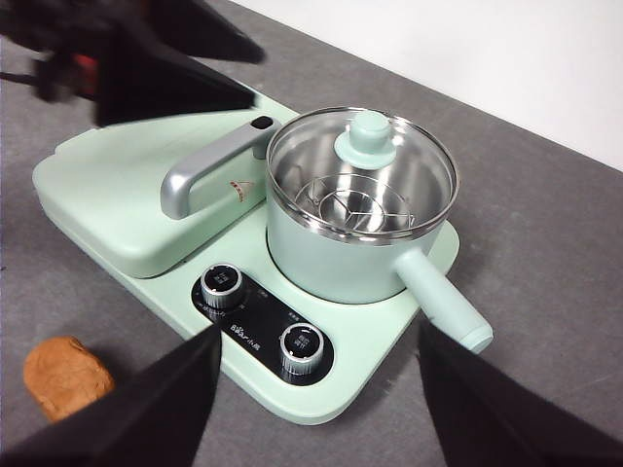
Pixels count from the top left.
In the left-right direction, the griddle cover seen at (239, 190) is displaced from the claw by seventy-five millimetres to the left.
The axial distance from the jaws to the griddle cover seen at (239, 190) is two hundred ninety-four millimetres.
